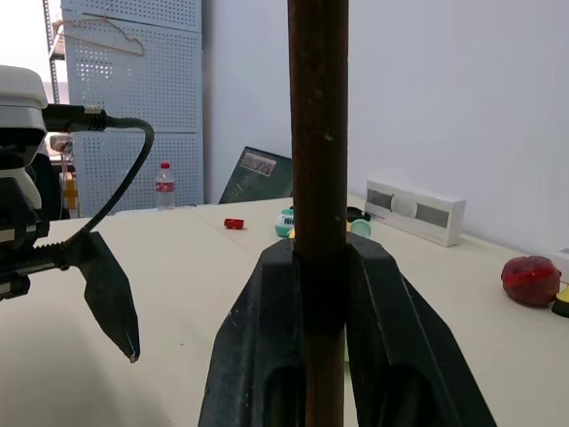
### What's the depth of the pole at pixel [318, 125] in this frame? (Unit: mm) Format: JSON
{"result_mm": 76}

### What's the depth of the surface at [71, 349] in this frame? (Unit: mm) Format: JSON
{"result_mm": 317}

### What's the depth of the surface at [13, 221] in this frame? (Unit: mm) Format: JSON
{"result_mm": 176}

